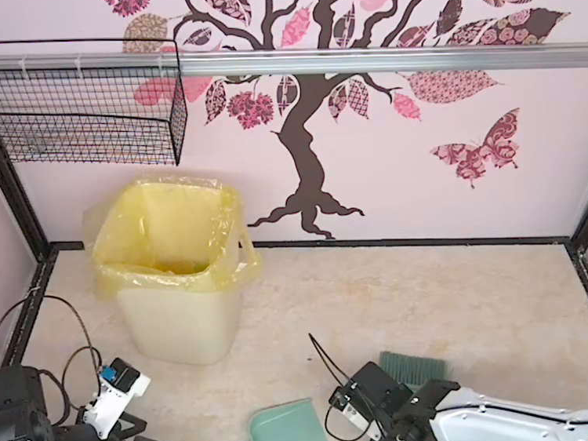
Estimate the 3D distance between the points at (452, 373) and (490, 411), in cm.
44.8
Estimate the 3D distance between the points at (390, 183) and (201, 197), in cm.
42.7
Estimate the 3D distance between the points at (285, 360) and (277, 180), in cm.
38.2
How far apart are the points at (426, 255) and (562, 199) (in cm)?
32.1
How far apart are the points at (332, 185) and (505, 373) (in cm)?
50.3
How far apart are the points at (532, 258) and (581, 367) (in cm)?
27.1
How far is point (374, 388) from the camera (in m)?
0.726
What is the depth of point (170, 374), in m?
1.036
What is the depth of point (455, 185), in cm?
118.2
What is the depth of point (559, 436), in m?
0.515
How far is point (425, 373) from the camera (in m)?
1.017
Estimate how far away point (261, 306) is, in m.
1.125
